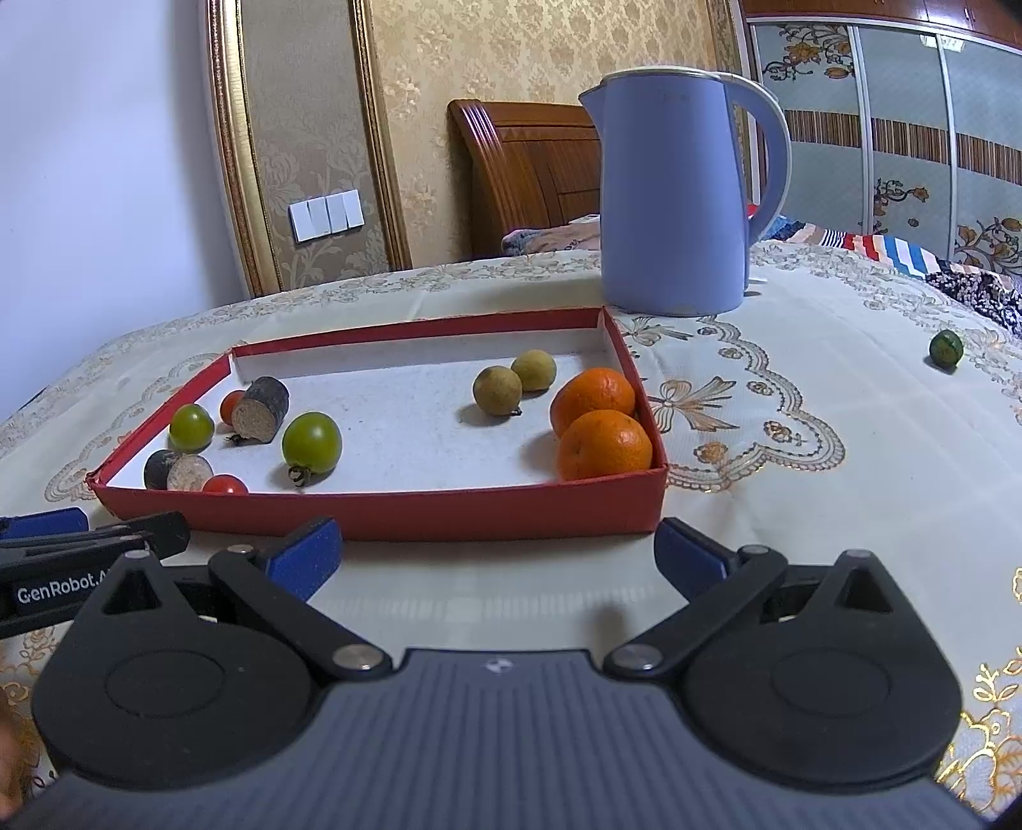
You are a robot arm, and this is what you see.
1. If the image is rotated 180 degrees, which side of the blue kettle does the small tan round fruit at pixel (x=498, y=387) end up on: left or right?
right
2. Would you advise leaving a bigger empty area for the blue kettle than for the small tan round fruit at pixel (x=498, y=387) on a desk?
yes
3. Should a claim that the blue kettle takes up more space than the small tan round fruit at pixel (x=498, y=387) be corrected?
no
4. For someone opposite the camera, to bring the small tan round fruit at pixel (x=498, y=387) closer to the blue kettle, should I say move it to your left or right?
left
